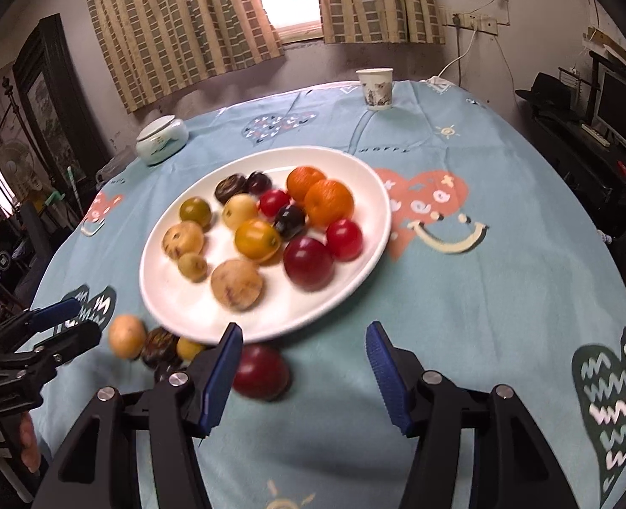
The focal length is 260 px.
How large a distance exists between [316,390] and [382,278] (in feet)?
0.330

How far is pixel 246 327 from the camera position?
19.0 centimetres

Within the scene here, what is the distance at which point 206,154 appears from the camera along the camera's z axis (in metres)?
0.459

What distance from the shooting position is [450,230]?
21.9cm

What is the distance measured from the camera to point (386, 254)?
0.220 m

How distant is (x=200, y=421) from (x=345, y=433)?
0.367ft

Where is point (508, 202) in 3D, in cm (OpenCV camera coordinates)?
(21.1, -5.8, 21.9)

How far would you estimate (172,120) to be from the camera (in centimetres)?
49.5

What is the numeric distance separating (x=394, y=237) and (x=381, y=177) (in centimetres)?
9.8

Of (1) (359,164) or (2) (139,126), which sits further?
(2) (139,126)

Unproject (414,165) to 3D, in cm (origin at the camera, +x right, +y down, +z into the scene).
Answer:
(12.6, -11.0, 29.4)

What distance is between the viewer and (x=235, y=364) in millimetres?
100

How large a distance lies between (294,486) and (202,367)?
113 millimetres

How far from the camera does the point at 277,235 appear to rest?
21.6 centimetres

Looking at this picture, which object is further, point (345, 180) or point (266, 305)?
point (345, 180)

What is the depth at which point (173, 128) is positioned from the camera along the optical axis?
0.488 m

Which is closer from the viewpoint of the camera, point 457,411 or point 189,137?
point 457,411
